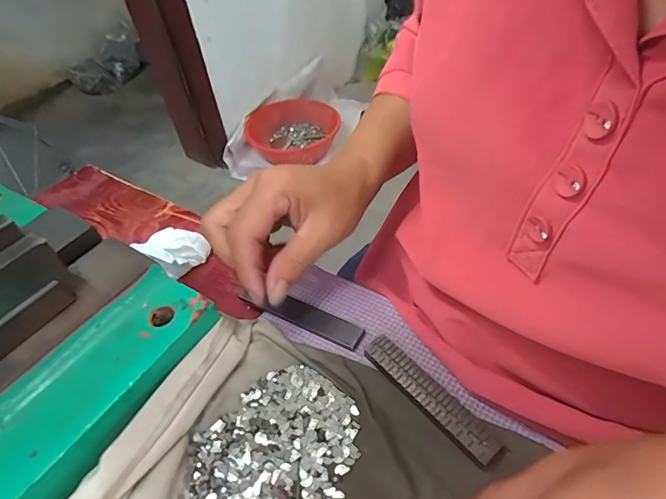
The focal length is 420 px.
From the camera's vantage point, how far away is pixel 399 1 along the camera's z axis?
7.540ft

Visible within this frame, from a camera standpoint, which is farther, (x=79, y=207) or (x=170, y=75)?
(x=170, y=75)

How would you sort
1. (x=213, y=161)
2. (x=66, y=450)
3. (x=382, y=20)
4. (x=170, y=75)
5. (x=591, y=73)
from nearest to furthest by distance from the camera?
(x=591, y=73) < (x=66, y=450) < (x=170, y=75) < (x=213, y=161) < (x=382, y=20)

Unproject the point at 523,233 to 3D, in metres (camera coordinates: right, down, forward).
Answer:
(0.088, -0.007, 0.188)

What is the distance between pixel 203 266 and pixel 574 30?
30.3cm

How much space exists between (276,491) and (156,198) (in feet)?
1.033

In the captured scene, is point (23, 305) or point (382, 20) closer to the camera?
point (23, 305)

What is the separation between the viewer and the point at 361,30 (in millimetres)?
2263

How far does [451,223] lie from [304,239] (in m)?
0.091

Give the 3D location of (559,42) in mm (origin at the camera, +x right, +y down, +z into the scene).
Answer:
(85, -77, 157)

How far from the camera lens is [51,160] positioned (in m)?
1.185

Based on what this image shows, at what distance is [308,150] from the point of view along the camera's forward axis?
5.701ft

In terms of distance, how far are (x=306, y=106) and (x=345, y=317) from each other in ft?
5.725

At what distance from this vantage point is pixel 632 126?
5.37 inches

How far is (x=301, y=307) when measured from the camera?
29.6 cm

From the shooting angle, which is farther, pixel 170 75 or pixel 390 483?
pixel 170 75

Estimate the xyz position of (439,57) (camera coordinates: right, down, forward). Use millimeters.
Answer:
(54, -97, 216)

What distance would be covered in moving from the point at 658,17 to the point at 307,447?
9.56 inches

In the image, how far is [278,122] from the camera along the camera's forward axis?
6.175ft

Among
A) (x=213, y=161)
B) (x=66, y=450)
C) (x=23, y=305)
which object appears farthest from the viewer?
(x=213, y=161)

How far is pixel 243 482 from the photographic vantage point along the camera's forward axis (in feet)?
0.731

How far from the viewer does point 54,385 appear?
22.5 centimetres

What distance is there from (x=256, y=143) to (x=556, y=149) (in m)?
1.729
